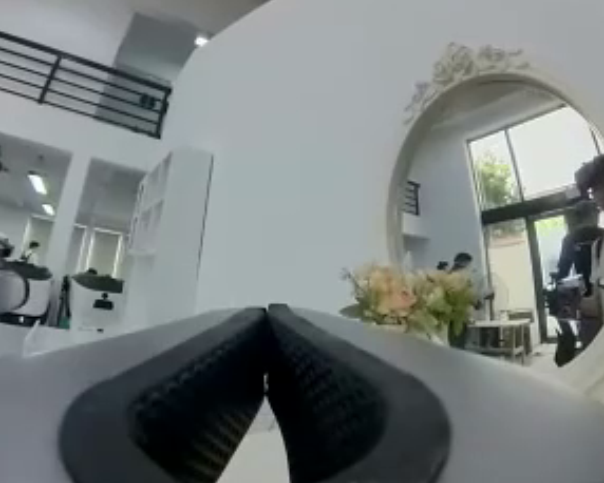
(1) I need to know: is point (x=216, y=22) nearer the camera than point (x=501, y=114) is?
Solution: no
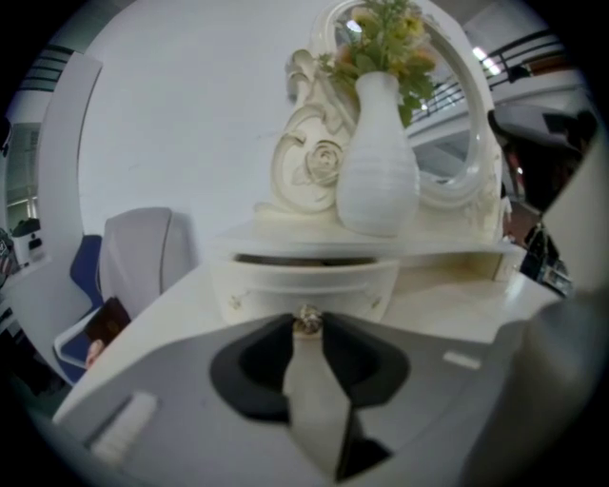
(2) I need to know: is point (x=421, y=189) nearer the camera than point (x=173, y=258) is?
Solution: yes
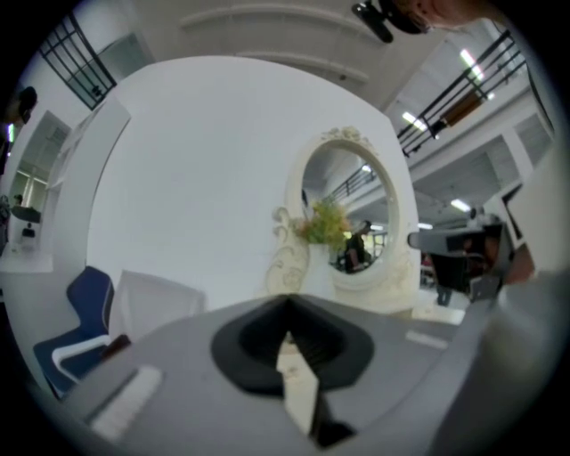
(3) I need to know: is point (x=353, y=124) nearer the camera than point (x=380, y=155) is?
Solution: no
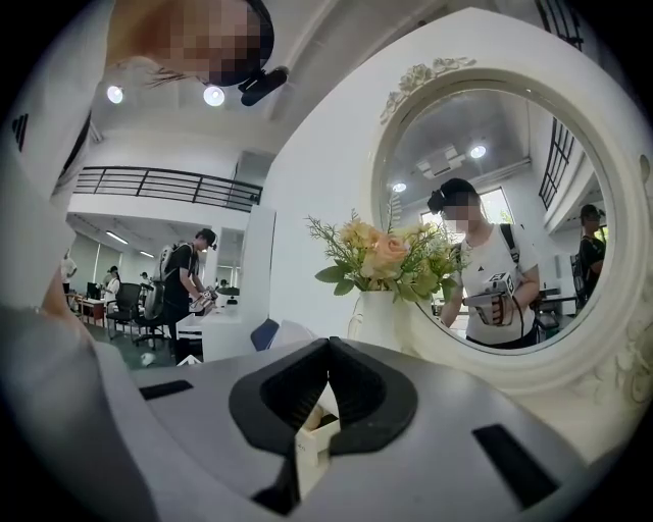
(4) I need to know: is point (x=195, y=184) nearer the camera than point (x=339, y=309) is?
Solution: no
